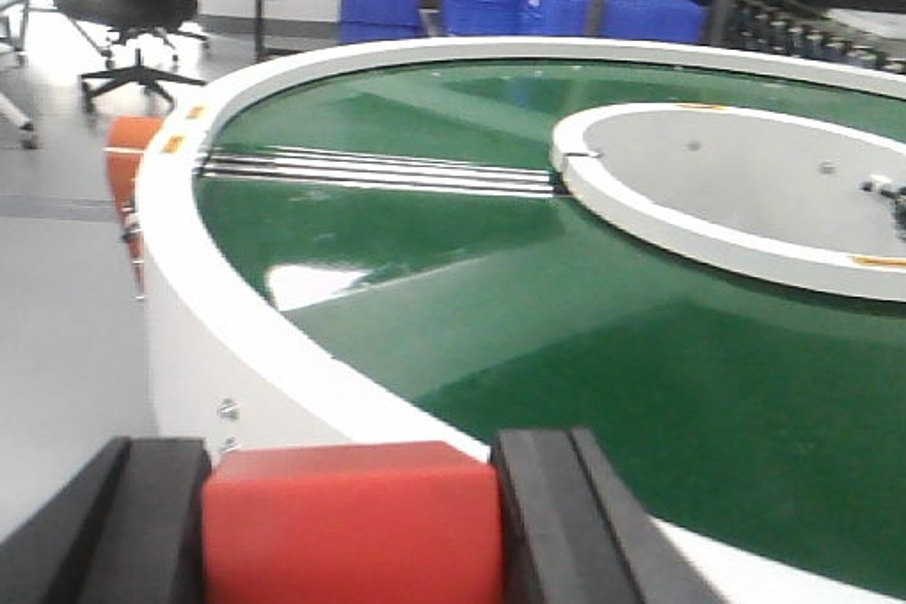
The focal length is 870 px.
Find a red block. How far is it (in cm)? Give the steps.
Pixel: (354, 556)
Edges: (209, 601), (501, 586)
Span in the image = √((501 − 209)² + (601 − 586)²) = 292 px
Actual span ≈ 3.4 cm
Distance from the camera = focal length × actual span / span in the image = 870 × 3.4 / 292 = 10.1 cm
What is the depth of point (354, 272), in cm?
90.5
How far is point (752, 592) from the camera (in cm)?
48.7
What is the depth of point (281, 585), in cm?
10.0
